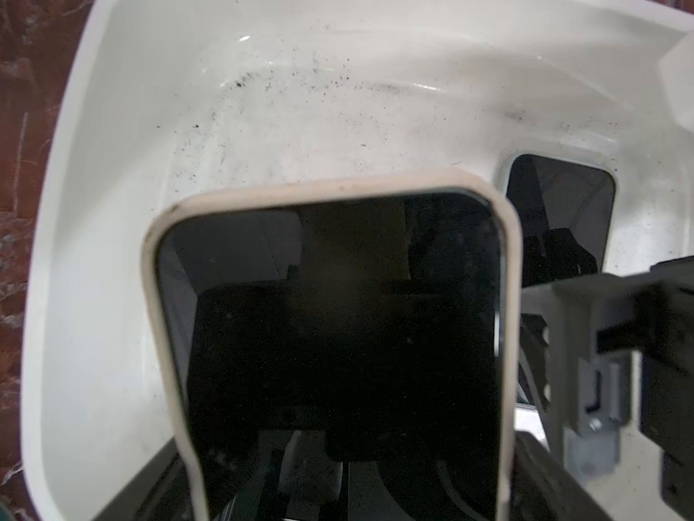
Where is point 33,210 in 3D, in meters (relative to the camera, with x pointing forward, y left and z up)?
(0.239, 0.198, 0.030)

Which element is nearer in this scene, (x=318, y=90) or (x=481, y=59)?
(x=481, y=59)

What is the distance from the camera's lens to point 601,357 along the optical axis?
0.116 m

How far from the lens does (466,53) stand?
0.196 metres

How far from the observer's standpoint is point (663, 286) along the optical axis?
0.361 feet

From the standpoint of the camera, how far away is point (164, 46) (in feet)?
0.652

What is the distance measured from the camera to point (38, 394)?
0.568 feet

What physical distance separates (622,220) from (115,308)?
1.047 ft

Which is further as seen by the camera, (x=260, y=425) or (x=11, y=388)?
(x=11, y=388)

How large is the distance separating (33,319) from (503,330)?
0.196 meters

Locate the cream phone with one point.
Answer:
(340, 312)

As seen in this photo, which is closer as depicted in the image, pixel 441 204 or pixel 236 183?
pixel 441 204

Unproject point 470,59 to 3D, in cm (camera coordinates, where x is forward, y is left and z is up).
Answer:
(20.0, -6.8, 10.3)

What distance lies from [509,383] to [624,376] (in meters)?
0.063

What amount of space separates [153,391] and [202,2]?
215mm

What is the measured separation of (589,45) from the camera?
17.3cm

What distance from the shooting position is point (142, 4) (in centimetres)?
17.1

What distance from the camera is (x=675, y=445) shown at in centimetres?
11.1

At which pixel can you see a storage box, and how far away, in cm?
[80, 256], 18.5 cm
